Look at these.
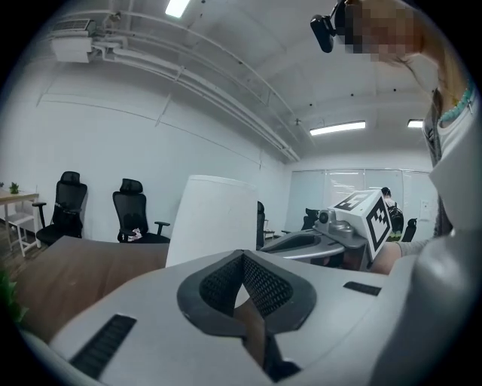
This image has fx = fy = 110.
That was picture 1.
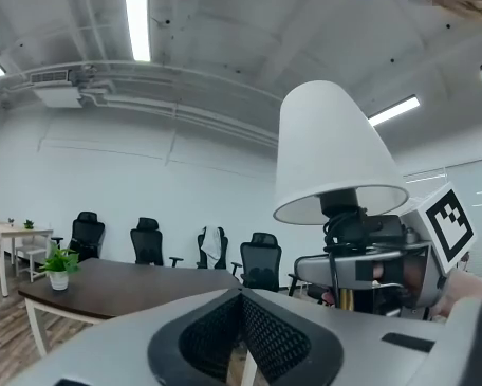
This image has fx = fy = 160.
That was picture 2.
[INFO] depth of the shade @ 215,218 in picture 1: 0.4 feet
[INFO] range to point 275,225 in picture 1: 11.4 feet
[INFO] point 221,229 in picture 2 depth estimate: 8.4 feet
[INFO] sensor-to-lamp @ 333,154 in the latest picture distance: 0.4 feet
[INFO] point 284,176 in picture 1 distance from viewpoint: 12.4 feet
